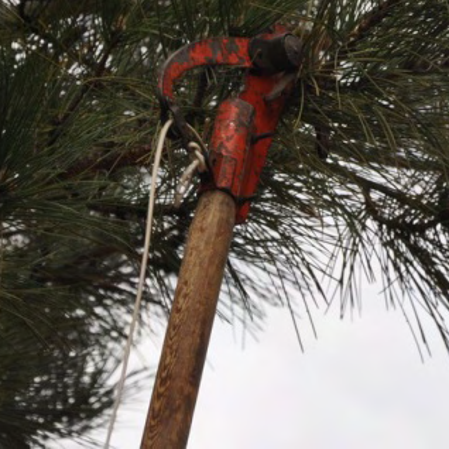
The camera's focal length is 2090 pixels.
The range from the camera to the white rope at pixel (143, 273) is 1.62 m.
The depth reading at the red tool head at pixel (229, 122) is 1.72 m.
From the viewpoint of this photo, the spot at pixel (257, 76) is 1.76 m away.
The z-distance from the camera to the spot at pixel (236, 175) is 1.71 m.
